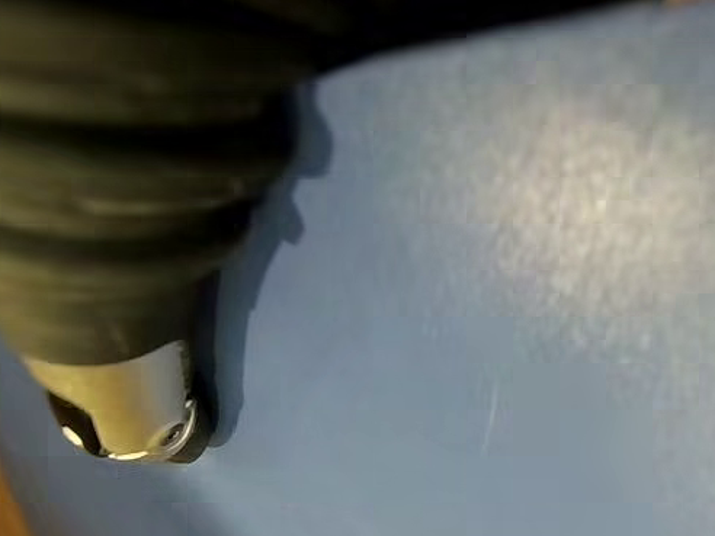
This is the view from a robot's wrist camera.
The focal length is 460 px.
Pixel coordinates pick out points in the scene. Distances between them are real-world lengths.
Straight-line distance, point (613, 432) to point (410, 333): 3 cm.
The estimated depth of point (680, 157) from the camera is 4 cm.
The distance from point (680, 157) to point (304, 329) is 5 cm.
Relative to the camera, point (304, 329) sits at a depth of 7 cm.
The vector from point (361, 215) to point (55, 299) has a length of 5 cm.
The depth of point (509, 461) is 6 cm.
